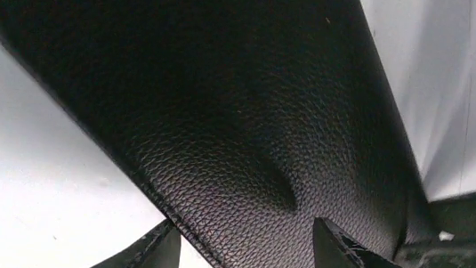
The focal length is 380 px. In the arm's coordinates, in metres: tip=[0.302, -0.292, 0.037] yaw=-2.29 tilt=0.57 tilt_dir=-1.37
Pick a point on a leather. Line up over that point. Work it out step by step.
Leather: pixel (206, 62)
Going straight down, the gripper lands at: (238, 217)
Gap right in the image ≈ -0.009 m
Gap up in the image ≈ 0.060 m
Image right, in the arm's axes = (cos(yaw), sin(yaw)) = (cos(-2.29), sin(-2.29)) = (-0.659, -0.752)
Image up, in the arm's axes = (-sin(yaw), cos(yaw)) = (0.752, -0.659)
Move = gap right × image right + gap up × image up = -0.009 × (-0.659, -0.752) + 0.060 × (0.752, -0.659) = (0.051, -0.033) m
New position = tip + move = (0.302, -0.292) + (0.051, -0.033) = (0.353, -0.325) m
Length of the move = √(0.051² + (-0.033)²) = 0.061 m
Lined up before moving (within 0.02 m)? 0.061 ≥ 0.02, so no
